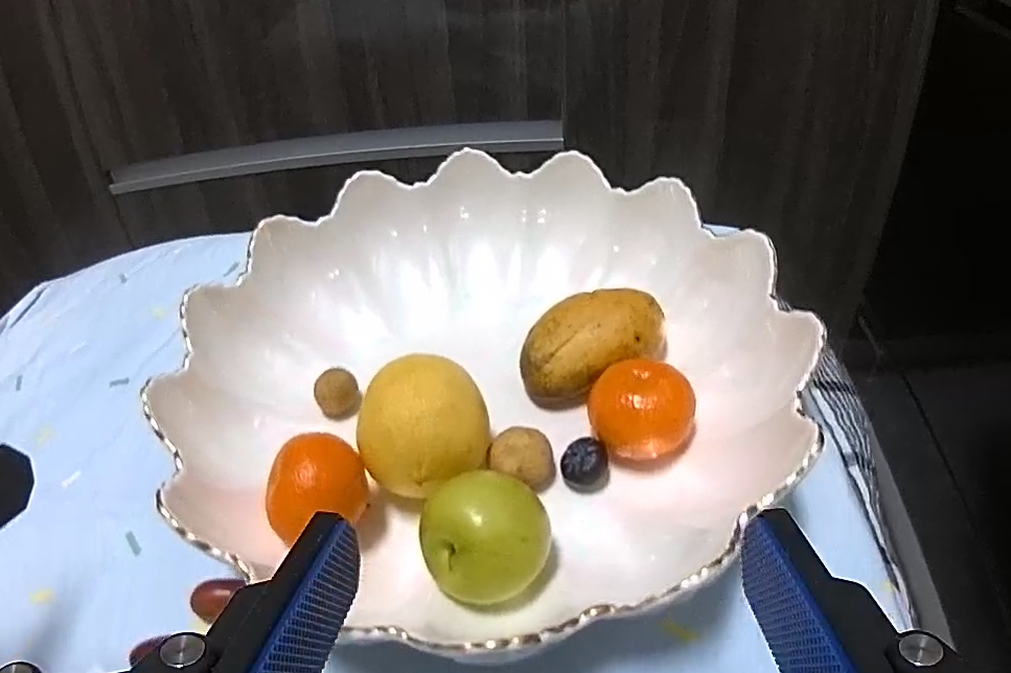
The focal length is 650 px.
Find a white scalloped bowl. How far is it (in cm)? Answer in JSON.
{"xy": [449, 265], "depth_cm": 36.4}
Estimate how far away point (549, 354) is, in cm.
29.4
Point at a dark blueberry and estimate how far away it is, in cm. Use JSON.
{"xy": [582, 464], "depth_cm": 26.5}
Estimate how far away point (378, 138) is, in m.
0.68
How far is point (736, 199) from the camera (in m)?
0.74
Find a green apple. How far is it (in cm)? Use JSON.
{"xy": [484, 530], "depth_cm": 21.0}
